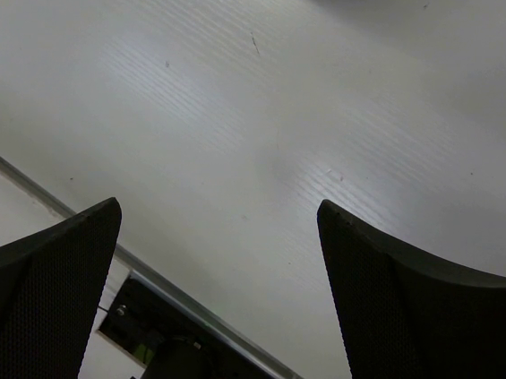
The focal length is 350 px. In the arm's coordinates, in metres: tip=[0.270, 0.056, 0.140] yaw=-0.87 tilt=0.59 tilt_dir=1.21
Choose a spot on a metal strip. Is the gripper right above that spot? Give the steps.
Metal strip: pixel (168, 291)
Going straight down, the gripper lands at: (278, 127)
Error right in the picture: about -0.108 m
Error up in the picture: about -0.189 m
Picture right, in the arm's axes = (cos(yaw), sin(yaw)) = (cos(-0.87), sin(-0.87)) = (0.645, -0.764)
Picture up, in the arm's axes = (-sin(yaw), cos(yaw)) = (0.764, 0.645)
Move = error right * picture right + error up * picture up = -0.108 * (0.645, -0.764) + (-0.189) * (0.764, 0.645) = (-0.214, -0.039) m
Goal = tip + move = (0.270, 0.056) + (-0.214, -0.039) = (0.056, 0.017) m
Distance to move = sqrt((-0.214)^2 + (-0.039)^2) = 0.218 m
Lined up (within 0.02 m)? 0.218 >= 0.02, so no
